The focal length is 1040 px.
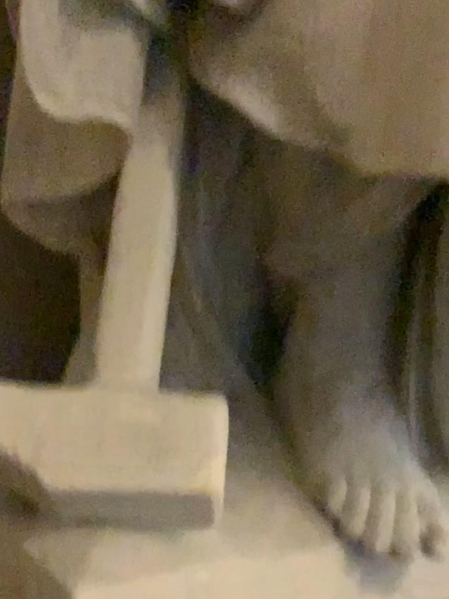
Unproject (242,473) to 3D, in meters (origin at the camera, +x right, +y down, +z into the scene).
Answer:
(0.03, 0.25, 1.50)

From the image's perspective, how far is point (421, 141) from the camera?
3.74ft

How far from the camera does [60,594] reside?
122cm

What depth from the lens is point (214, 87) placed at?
1471 millimetres

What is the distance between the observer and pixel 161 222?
1.46m

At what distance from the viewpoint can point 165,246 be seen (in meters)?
1.46

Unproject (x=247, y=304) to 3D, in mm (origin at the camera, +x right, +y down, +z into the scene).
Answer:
(39, 10, 1719)

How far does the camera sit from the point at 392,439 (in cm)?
150

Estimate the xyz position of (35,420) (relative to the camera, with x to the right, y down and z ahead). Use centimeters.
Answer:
(-23, 15, 126)

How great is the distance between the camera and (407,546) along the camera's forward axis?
1392mm

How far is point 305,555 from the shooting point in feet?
4.55

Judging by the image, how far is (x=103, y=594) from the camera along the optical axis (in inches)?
47.8
